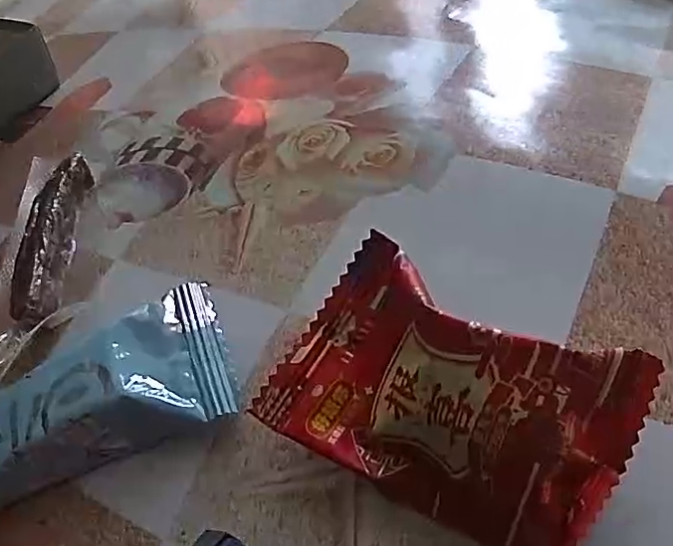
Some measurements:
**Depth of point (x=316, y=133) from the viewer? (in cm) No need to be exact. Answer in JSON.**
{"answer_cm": 19}

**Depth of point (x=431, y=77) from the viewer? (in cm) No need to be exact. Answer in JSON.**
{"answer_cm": 20}

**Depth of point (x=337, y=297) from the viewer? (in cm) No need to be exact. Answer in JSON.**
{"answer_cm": 13}

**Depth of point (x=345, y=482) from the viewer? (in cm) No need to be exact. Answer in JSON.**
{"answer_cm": 12}

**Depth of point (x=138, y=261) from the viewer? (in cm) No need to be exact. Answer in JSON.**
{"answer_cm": 18}

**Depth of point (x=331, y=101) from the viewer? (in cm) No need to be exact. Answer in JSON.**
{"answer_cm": 20}

